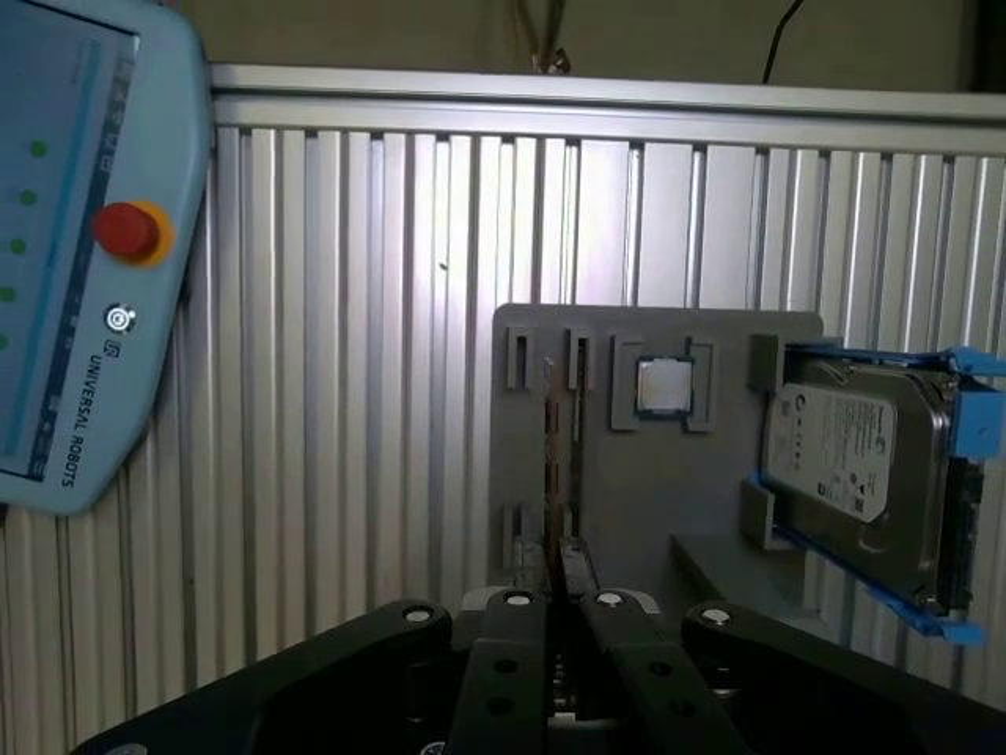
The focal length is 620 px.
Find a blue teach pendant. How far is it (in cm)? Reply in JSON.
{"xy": [80, 250], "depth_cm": 34.8}
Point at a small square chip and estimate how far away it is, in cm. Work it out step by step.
Position in the image: (664, 387)
Endpoints: (663, 414), (665, 357)
Apparent size = √((665 − 663)² + (414 − 357)²) = 57 px
Physical size ≈ 3.4 cm
Depth = focal length × physical size / apparent size = 620 × 3.4 / 57 = 37.0 cm
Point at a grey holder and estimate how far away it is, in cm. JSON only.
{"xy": [629, 504], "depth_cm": 39.2}
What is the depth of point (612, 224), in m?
0.383
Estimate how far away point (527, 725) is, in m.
0.074
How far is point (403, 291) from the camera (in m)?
0.384
